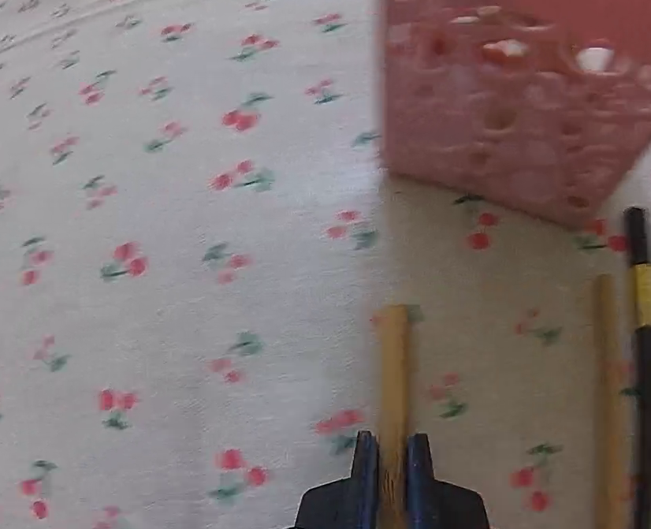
- more distant: the cherry-print tablecloth at (80, 291) or the pink perforated plastic holder at (522, 102): The cherry-print tablecloth.
- true distance the spot at pixel (285, 246) to the cherry-print tablecloth at (80, 291): 59 millimetres.
- distance the spot at pixel (68, 68) to the pink perforated plastic holder at (522, 102): 165 millimetres.
- depth to the thin tan wooden chopstick at (393, 370): 107 millimetres.
- which farther the spot at pixel (433, 496) vs the spot at pixel (632, 316): The spot at pixel (632, 316).
